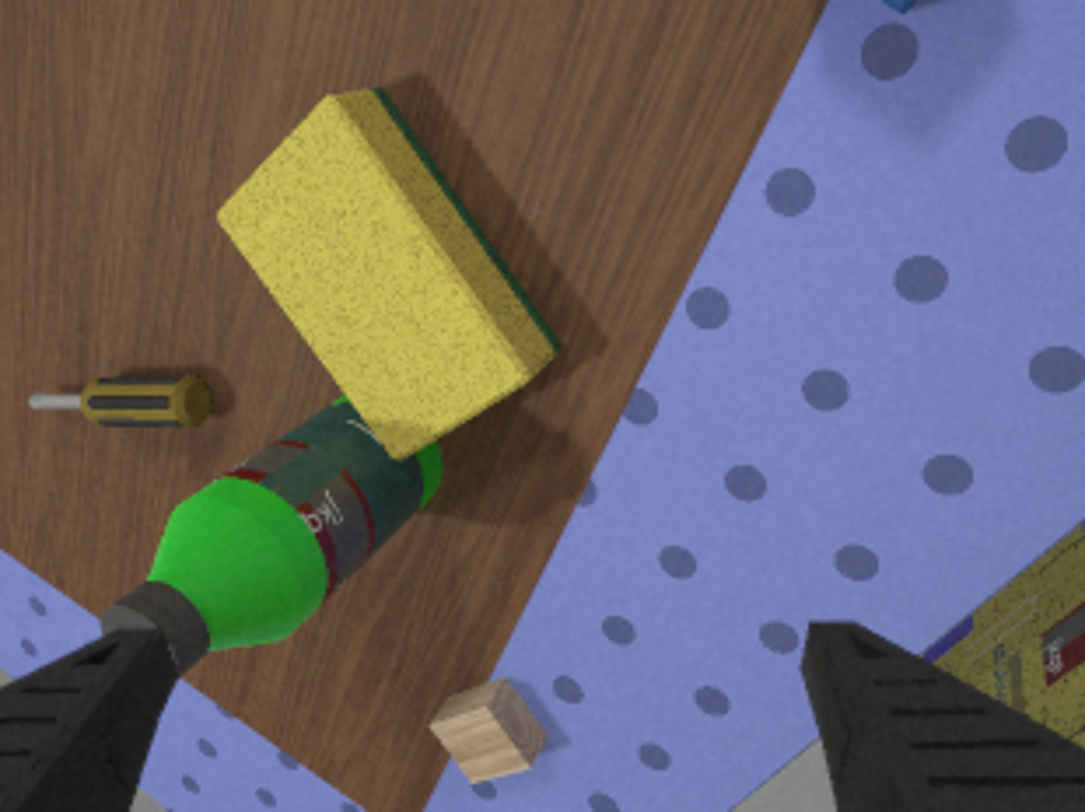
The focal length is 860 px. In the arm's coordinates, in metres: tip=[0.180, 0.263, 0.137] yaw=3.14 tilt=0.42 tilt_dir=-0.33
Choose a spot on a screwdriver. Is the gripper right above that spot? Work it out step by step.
Screwdriver: at (138, 400)
Going straight down, the gripper lands at: (769, 252)
Gap right in the picture ≈ -0.266 m
Gap up in the picture ≈ -0.087 m
Picture right, in the arm's axes = (cos(yaw), sin(yaw)) = (cos(3.14), sin(3.14)) = (-1.000, 0.002)
Picture up, in the arm's axes = (-sin(yaw), cos(yaw)) = (-0.002, -1.000)
Move = gap right · picture right + gap up · picture up = -0.266 · (-1.000, 0.002) + (-0.087) · (-0.002, -1.000) = (0.266, 0.086) m
Goal = tip + move = (0.180, 0.263) + (0.266, 0.086) = (0.446, 0.349) m
Length of the move = √(0.266² + 0.086²) = 0.280 m
Lined up (within 0.02 m)? 0.280 ≥ 0.02, so no
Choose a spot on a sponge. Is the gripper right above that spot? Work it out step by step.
Sponge: at (386, 271)
Going straight down, the gripper lands at: (769, 252)
Gap right in the picture ≈ -0.122 m
Gap up in the picture ≈ -0.010 m
Picture right, in the arm's axes = (cos(yaw), sin(yaw)) = (cos(3.14), sin(3.14)) = (-1.000, 0.002)
Picture up, in the arm's axes = (-sin(yaw), cos(yaw)) = (-0.002, -1.000)
Move = gap right · picture right + gap up · picture up = -0.122 · (-1.000, 0.002) + (-0.010) · (-0.002, -1.000) = (0.122, 0.010) m
Goal = tip + move = (0.180, 0.263) + (0.122, 0.010) = (0.302, 0.273) m
Length of the move = √(0.122² + 0.010²) = 0.122 m
Lined up (within 0.02 m)? 0.122 ≥ 0.02, so no
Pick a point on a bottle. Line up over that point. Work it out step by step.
Bottle: at (278, 537)
Going straight down, the gripper lands at: (769, 252)
Gap right in the picture ≈ -0.132 m
Gap up in the picture ≈ -0.083 m
Picture right, in the arm's axes = (cos(yaw), sin(yaw)) = (cos(3.14), sin(3.14)) = (-1.000, 0.002)
Picture up, in the arm's axes = (-sin(yaw), cos(yaw)) = (-0.002, -1.000)
Move = gap right · picture right + gap up · picture up = -0.132 · (-1.000, 0.002) + (-0.083) · (-0.002, -1.000) = (0.132, 0.083) m
Goal = tip + move = (0.180, 0.263) + (0.132, 0.083) = (0.312, 0.346) m
Length of the move = √(0.132² + 0.083²) = 0.156 m
Lined up before the move (within 0.02 m)? 0.156 ≥ 0.02, so no
